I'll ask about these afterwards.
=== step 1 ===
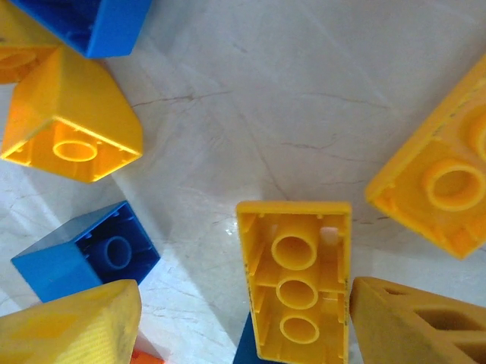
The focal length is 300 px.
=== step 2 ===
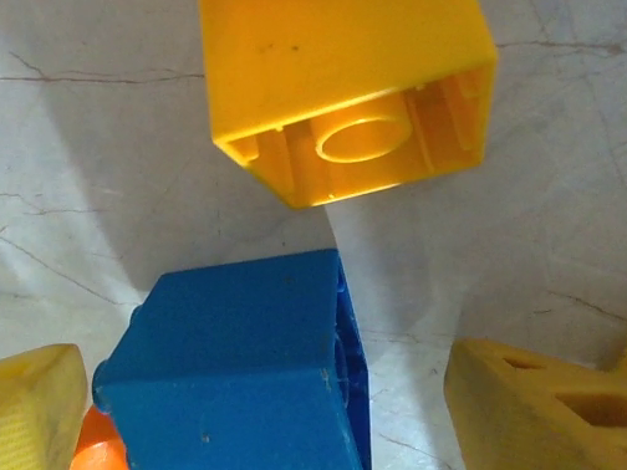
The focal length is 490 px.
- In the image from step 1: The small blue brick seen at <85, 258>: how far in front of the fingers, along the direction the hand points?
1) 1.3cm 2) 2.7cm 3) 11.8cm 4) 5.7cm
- 1) 1.3cm
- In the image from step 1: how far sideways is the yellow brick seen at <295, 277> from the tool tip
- Right: 1.5cm.
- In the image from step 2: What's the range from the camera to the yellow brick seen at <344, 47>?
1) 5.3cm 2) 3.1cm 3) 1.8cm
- 1) 5.3cm
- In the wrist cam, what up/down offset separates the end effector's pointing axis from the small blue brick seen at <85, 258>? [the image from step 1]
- Up: 0.3cm.
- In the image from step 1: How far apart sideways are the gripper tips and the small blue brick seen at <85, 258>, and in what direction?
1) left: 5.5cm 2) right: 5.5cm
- 1) left: 5.5cm
